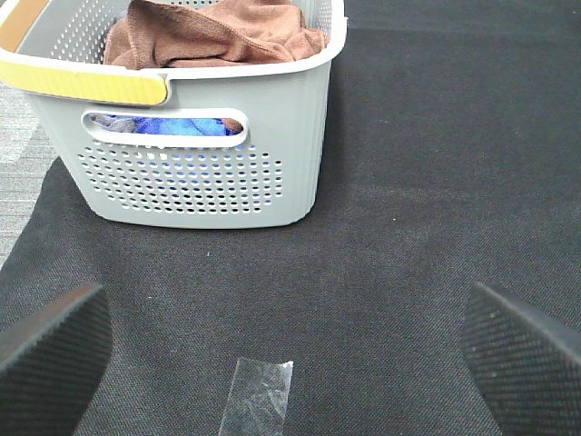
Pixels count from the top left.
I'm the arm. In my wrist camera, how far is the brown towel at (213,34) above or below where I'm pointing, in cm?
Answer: Up 6.5 cm
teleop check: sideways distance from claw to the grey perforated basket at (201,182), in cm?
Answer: Left 7.0 cm
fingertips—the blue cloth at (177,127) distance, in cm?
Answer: 28.2 cm
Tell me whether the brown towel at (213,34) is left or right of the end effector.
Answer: Left
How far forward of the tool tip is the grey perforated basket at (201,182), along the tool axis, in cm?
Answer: 25.7 cm
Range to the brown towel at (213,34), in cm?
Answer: 47.6 cm
